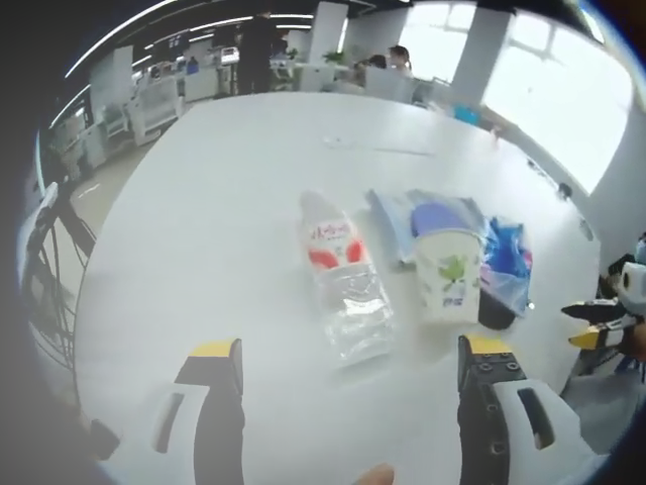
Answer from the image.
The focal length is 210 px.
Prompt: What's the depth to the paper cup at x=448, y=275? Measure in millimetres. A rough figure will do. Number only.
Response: 161

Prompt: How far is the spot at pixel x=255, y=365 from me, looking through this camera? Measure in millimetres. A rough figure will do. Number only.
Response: 147

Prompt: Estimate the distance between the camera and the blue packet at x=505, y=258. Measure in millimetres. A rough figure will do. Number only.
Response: 212

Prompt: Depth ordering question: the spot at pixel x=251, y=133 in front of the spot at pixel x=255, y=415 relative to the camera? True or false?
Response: False.

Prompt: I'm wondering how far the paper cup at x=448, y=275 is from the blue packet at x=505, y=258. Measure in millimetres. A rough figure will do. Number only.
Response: 126

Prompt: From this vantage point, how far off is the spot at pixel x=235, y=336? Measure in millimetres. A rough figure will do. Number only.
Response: 158

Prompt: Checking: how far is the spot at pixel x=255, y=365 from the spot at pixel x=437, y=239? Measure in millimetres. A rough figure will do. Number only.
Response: 189

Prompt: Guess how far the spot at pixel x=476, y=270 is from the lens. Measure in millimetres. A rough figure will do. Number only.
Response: 163

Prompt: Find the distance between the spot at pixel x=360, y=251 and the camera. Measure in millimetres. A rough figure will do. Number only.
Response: 168

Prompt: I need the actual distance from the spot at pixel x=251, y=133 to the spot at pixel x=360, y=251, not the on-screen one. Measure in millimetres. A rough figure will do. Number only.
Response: 409

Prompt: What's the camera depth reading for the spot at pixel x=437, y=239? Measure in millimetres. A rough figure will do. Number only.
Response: 177

